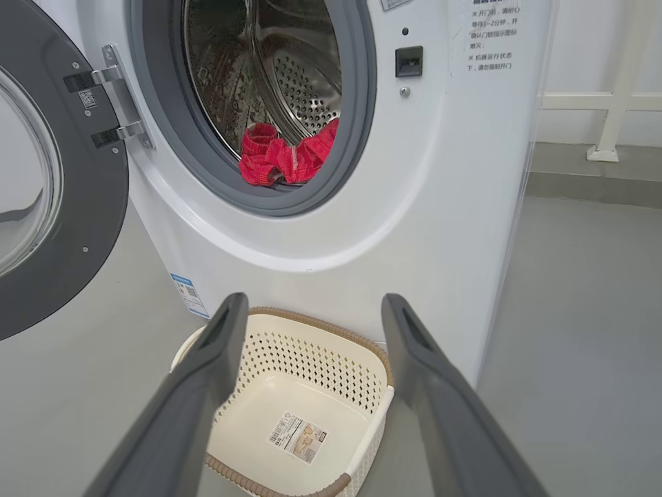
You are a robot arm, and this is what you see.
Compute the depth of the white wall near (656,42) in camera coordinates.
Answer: 83.9 cm
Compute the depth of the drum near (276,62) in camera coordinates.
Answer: 64.3 cm
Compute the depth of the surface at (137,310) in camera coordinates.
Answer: 81.4 cm
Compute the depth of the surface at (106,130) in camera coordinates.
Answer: 44.8 cm
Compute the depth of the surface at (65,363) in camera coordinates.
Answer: 69.9 cm
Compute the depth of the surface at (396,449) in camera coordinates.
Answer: 48.1 cm
